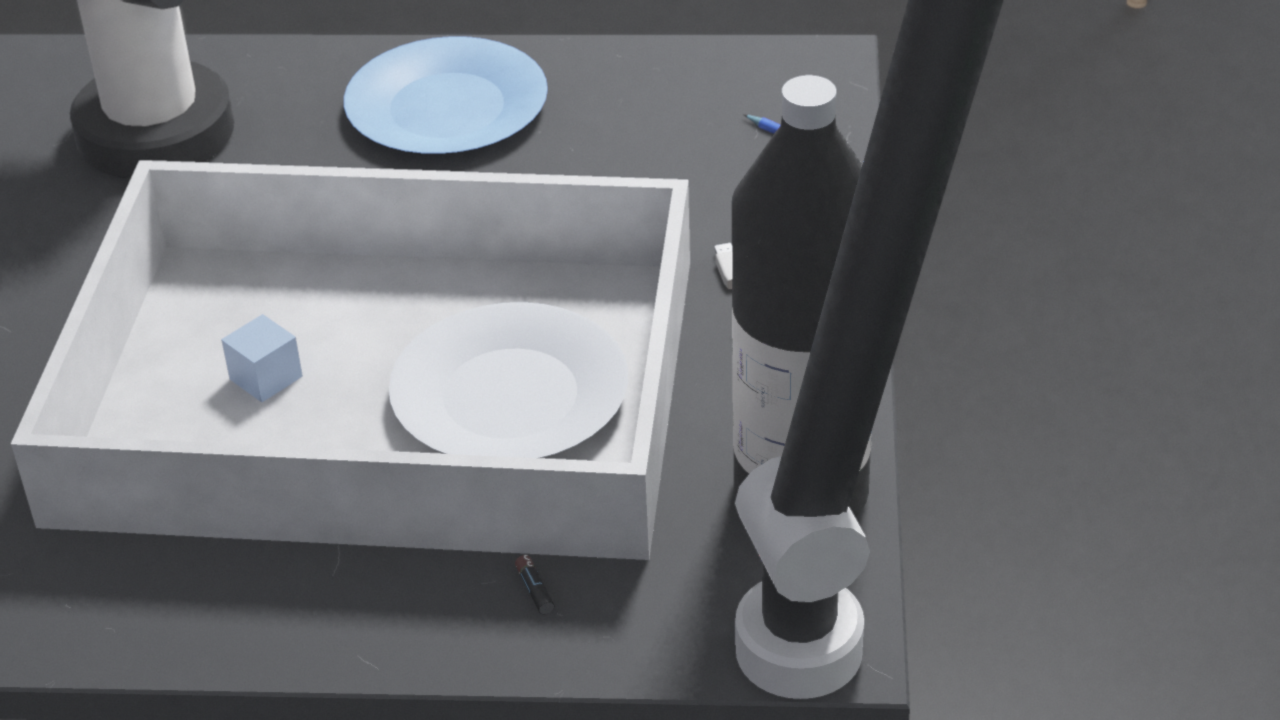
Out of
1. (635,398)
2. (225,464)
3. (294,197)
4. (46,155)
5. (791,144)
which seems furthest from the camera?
(46,155)

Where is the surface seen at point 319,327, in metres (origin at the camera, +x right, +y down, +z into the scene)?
(-0.228, -0.023, 1.594)

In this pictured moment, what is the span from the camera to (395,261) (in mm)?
1648

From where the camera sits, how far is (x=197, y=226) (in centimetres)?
165.3

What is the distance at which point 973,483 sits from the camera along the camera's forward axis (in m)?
2.487

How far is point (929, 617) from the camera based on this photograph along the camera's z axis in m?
2.340

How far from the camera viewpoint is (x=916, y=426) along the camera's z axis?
255.9cm

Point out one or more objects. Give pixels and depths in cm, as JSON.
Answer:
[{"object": "block", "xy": [262, 357], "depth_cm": 151.6}]

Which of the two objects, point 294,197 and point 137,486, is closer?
point 137,486

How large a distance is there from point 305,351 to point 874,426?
40.2 cm

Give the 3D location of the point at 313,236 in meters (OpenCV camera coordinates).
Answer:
(-0.240, -0.091, 1.648)

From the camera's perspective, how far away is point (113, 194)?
172.6 centimetres

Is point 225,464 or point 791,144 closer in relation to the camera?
point 791,144

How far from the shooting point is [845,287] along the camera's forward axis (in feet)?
3.814

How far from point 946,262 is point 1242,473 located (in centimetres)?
48.1

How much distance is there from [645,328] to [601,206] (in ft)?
0.312

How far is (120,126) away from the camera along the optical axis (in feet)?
5.688

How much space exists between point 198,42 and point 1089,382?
1185 millimetres
